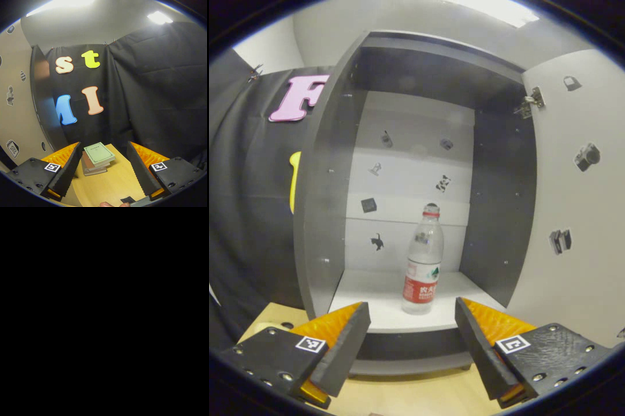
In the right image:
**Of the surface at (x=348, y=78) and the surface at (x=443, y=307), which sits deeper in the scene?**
the surface at (x=443, y=307)

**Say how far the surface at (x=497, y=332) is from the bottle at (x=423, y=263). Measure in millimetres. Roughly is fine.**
219 millimeters

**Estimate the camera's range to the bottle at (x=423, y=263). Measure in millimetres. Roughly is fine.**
296 millimeters

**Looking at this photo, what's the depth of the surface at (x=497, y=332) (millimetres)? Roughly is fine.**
81 millimeters

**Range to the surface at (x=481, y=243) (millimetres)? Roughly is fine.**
458 millimeters

